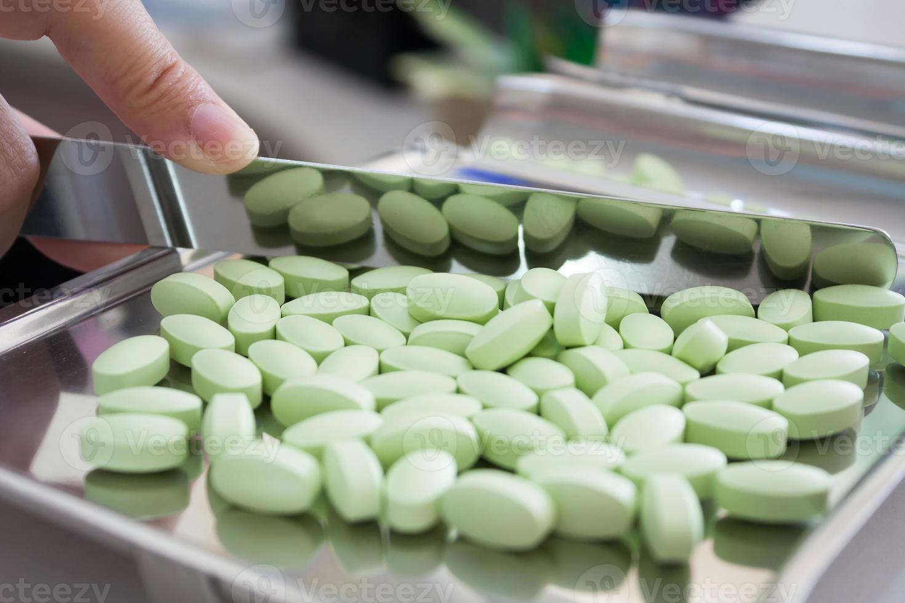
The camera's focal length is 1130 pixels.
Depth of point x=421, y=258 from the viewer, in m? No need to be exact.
0.23
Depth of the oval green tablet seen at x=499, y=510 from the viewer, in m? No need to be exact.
0.16
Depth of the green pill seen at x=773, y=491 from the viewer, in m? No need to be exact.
0.16
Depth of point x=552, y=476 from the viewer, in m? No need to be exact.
0.16
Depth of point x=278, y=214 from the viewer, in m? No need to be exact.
0.23
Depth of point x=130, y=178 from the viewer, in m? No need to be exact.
0.23
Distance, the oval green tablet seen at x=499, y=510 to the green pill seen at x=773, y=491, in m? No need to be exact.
0.04
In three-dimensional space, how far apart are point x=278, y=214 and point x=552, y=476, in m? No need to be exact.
0.09
